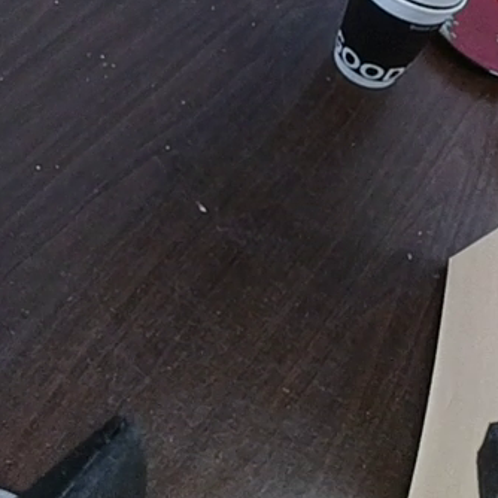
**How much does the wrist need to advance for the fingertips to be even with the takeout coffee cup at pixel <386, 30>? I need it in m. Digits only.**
0.309

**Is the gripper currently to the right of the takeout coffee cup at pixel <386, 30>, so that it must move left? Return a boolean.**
False

